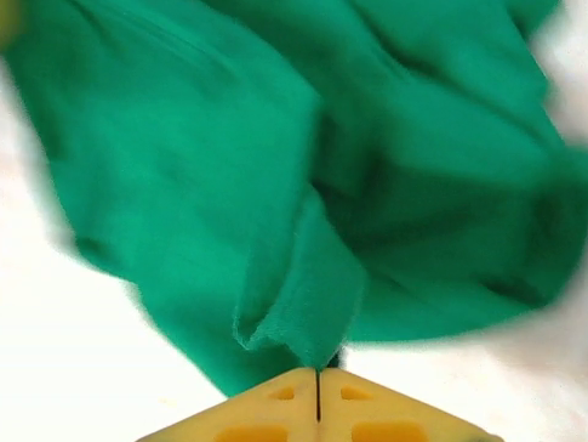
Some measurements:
What's the camera's distance to the spot at pixel (546, 68), in inches? Just the number.
9.1
camera to the spot at pixel (484, 250) distance pls
Answer in inches. Just the number.
7.9
How far is the spot at pixel (535, 366) from where the picture was taken, in inches? Just the number.
7.9
distance from camera to the spot at pixel (423, 194), in inches? Just the number.
8.0
If I'm looking through this camera, how far away is the spot at pixel (220, 106), in inches? Just the number.
7.9
What is the true 3D distance from the spot at pixel (578, 204) to the spot at pixel (535, 366), in inches? Just the number.
2.8
Depth of the spot at pixel (175, 64) from the viewer, in inches? Just the number.
7.8
Tell me if the spot at pixel (578, 204) is nearer to the camera than 20 inches. True or false?
true
